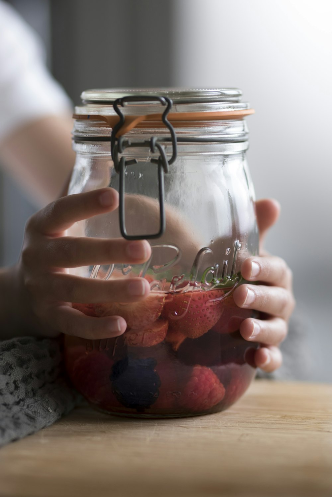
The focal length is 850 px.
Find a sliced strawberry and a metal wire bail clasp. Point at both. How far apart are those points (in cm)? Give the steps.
Sliced strawberry: at (135, 310), depth: about 45.1 cm
Metal wire bail clasp: at (153, 148), depth: about 43.8 cm
Difference in the image plane: about 8.5 cm
Depth difference = 45.1 - 43.8 = 1.3 cm
Distance = sqrt(difference in the image plane^2 + depth difference^2) = sqrt(8.5^2 + 1.3^2) = 8.6 cm
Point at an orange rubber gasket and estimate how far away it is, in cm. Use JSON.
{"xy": [171, 118], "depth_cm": 44.7}
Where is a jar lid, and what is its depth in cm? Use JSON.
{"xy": [164, 92], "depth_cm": 47.0}
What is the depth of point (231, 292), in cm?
47.4
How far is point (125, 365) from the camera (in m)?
0.459
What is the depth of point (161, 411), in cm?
46.8
